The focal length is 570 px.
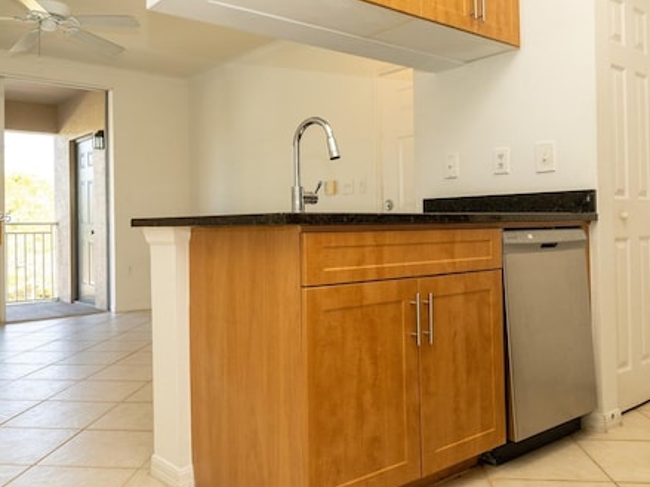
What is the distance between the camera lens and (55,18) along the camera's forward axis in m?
3.48

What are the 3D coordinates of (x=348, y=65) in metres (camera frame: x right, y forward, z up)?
(0.18, 4.29, 1.35)

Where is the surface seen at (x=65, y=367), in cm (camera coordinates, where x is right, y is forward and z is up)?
(-158, 342, -76)

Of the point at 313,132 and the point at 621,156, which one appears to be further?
the point at 313,132

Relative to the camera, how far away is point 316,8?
1961 millimetres

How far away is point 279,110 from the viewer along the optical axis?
499cm

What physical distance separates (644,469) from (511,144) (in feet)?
4.43

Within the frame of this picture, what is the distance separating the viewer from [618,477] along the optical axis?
1.91 meters

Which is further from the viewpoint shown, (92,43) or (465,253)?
(92,43)

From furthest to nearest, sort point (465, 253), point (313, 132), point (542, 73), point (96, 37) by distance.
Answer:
point (313, 132), point (96, 37), point (542, 73), point (465, 253)

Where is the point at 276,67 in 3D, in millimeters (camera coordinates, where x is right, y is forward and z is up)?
(-440, 5010, 1578)

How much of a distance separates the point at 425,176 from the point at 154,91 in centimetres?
410

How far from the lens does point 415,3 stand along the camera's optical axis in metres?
2.09

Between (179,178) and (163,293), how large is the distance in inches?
183

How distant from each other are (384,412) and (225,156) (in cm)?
453

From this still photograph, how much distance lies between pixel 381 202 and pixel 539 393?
7.39 ft

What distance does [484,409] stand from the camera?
1.86m

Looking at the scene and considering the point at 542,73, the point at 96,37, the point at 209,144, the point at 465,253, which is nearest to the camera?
the point at 465,253

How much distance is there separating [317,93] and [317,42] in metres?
2.29

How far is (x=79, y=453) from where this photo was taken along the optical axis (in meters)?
2.09

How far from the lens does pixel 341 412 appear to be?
4.77 feet

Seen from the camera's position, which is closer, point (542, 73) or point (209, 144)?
point (542, 73)

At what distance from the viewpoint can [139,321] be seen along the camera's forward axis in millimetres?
5165
